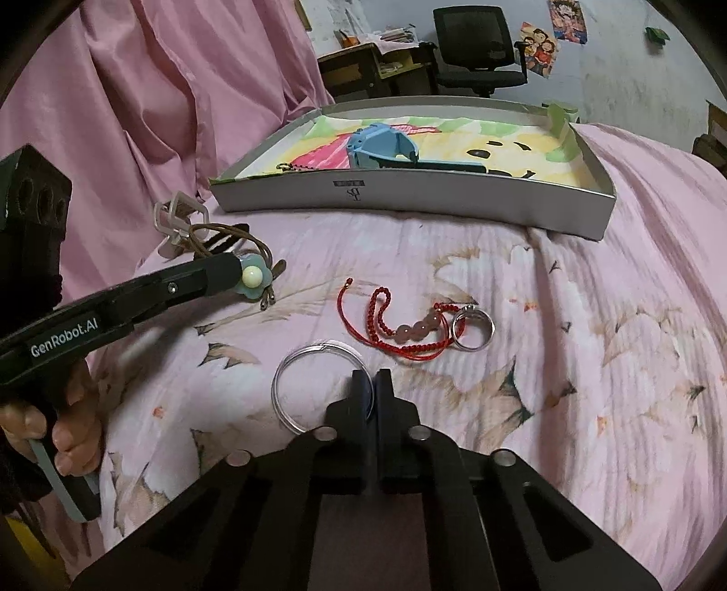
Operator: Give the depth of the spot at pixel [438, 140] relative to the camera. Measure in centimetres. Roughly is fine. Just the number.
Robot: 25
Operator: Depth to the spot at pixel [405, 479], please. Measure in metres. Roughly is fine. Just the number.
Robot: 0.06
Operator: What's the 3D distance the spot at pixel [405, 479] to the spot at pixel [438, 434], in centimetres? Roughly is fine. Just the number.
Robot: 2
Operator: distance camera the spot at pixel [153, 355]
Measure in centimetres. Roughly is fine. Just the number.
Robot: 13
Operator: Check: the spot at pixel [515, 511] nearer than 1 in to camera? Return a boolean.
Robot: false
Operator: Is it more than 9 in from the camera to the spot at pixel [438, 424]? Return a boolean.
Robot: false
